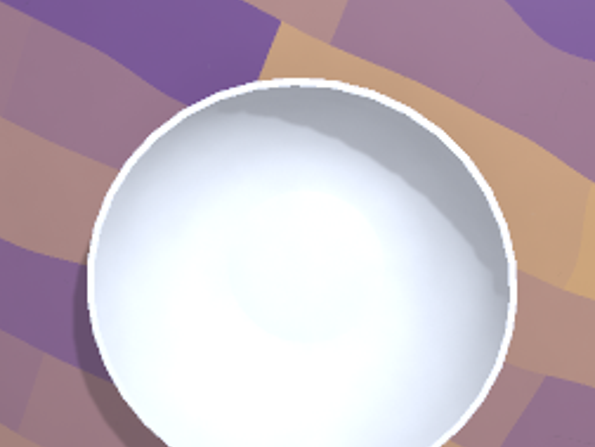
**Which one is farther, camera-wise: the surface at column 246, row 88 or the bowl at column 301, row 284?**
The bowl at column 301, row 284.

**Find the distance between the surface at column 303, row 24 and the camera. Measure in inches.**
15.6 in.

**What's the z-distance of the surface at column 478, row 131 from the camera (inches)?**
15.8 in.

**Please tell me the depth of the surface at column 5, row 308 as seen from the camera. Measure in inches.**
17.1 in.

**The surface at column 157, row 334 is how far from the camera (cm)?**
40.6 cm.

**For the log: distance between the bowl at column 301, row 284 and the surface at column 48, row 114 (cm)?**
14.3 cm.

